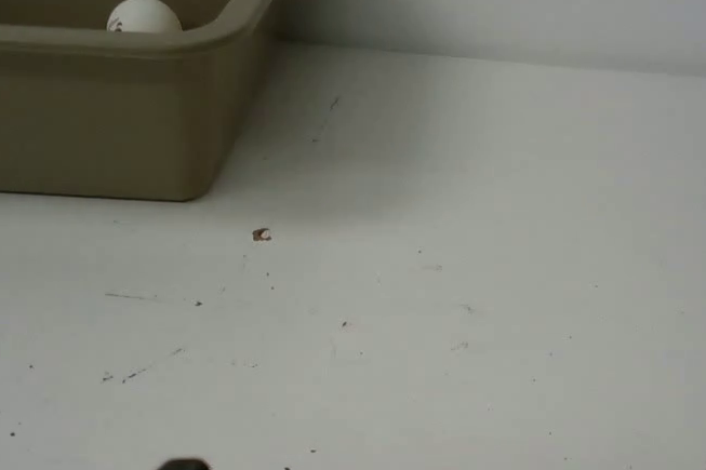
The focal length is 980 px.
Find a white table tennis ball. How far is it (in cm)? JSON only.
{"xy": [141, 15], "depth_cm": 53.0}
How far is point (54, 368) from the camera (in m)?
0.357
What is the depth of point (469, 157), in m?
0.487
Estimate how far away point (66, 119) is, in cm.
41.1
